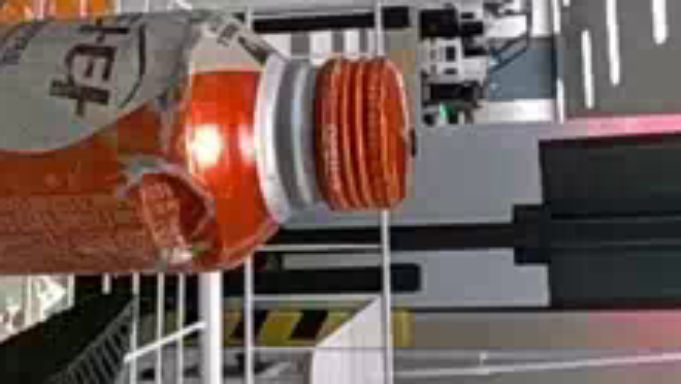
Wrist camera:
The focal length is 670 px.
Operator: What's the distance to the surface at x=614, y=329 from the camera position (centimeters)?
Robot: 186.3 cm
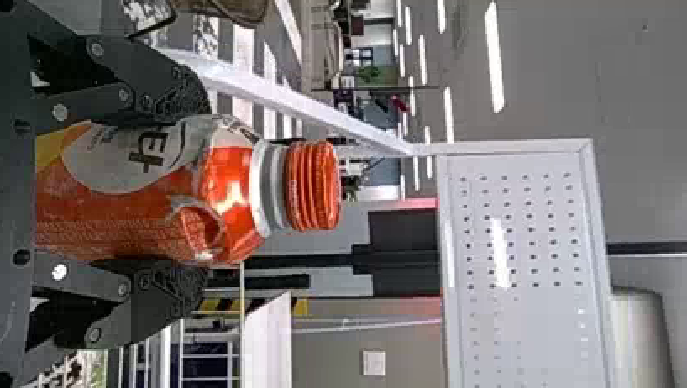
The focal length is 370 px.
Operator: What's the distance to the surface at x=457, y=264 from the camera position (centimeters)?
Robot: 43.2 cm
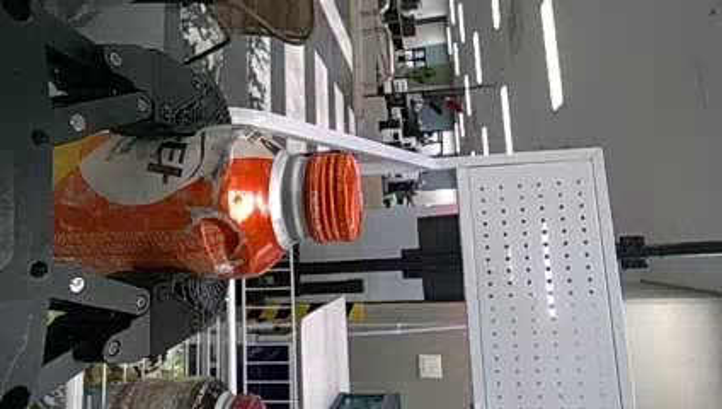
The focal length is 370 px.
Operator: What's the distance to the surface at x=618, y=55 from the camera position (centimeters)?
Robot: 280.8 cm
